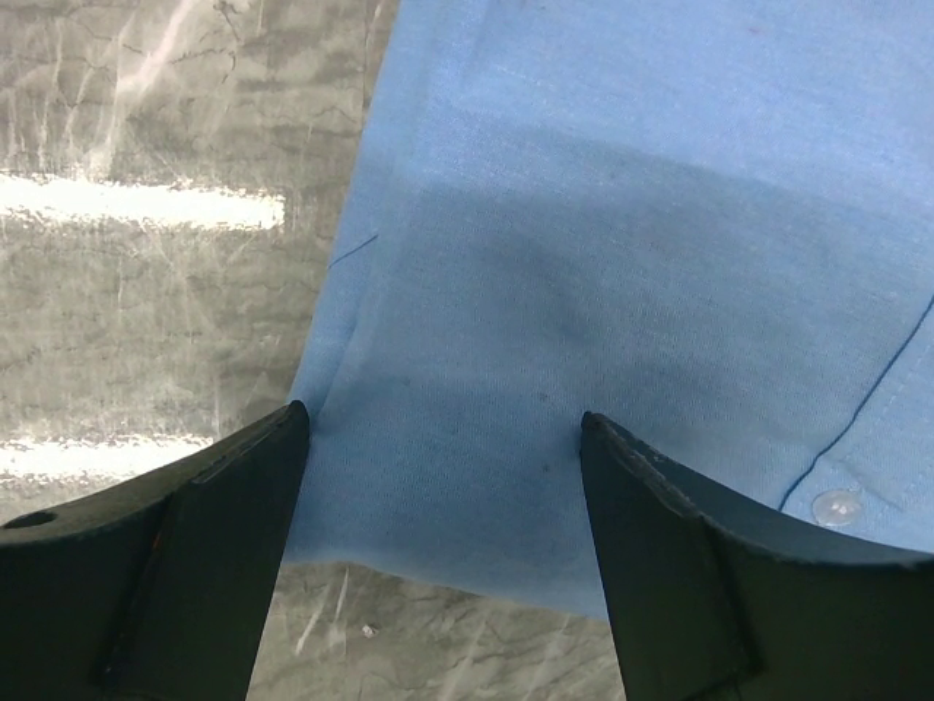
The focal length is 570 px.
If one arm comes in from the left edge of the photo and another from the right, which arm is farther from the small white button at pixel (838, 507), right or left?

left

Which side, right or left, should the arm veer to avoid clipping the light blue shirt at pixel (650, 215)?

left

